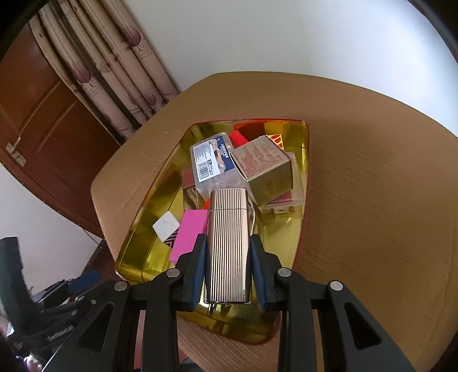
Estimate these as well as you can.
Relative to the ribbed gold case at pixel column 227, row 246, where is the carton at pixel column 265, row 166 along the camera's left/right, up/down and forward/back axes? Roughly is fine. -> Right: 3 cm, then up: 5 cm, then forward: 4 cm.
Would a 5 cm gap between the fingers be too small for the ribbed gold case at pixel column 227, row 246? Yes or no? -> No.
